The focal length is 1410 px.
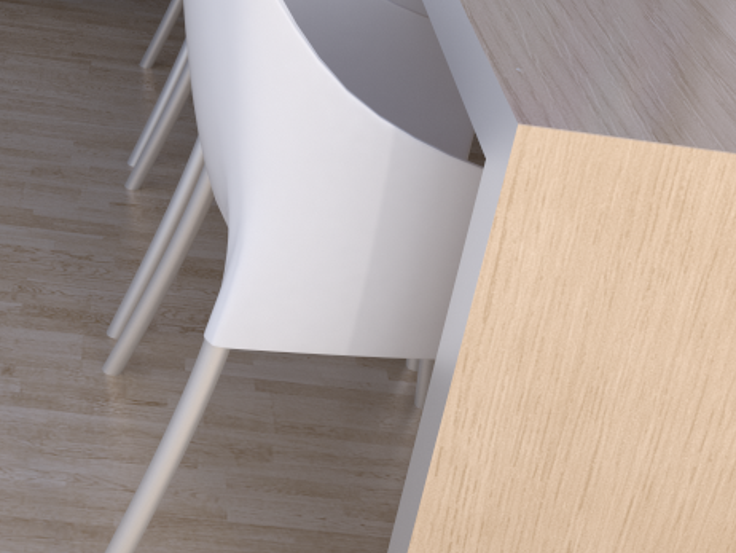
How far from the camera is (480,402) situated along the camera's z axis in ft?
4.38

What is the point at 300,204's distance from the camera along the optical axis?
4.56 ft

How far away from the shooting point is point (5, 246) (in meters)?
2.25

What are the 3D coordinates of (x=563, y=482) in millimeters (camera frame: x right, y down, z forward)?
(186, 195, 1391)

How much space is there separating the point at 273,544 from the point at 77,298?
1.92ft

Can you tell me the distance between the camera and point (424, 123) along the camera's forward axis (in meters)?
1.83

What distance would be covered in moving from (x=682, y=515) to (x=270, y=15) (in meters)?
0.63

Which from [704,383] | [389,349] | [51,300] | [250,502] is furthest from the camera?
[51,300]

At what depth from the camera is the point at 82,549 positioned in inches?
66.8

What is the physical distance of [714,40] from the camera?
4.91 feet

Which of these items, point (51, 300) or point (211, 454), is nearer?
point (211, 454)

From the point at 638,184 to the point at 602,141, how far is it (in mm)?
54

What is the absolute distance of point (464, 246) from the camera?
1.33m

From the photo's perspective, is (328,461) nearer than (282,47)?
No

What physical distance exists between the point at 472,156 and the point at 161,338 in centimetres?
101

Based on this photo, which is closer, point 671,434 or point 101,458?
point 671,434

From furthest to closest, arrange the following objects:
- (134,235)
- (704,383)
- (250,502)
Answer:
(134,235) → (250,502) → (704,383)

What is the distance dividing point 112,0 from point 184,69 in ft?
3.34

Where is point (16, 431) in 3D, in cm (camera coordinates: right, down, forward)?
(-46, 20, 186)

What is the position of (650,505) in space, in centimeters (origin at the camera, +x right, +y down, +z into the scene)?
(27, 22, 142)

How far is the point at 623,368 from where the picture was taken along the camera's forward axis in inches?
52.4

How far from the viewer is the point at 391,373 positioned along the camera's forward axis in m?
2.15

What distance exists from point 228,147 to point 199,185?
0.45 meters
